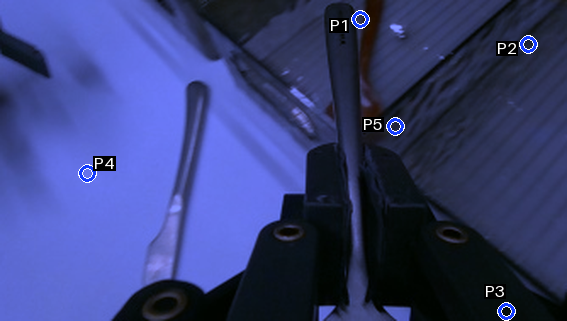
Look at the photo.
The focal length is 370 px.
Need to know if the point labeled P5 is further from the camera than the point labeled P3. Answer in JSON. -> {"value": true}
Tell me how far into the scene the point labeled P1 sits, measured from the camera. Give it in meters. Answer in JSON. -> {"value_m": 0.316}
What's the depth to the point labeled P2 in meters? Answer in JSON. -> {"value_m": 0.265}
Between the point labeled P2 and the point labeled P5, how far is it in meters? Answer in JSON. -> {"value_m": 0.159}
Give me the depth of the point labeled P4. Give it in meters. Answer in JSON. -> {"value_m": 0.300}
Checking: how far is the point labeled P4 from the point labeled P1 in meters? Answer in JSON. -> {"value_m": 0.259}
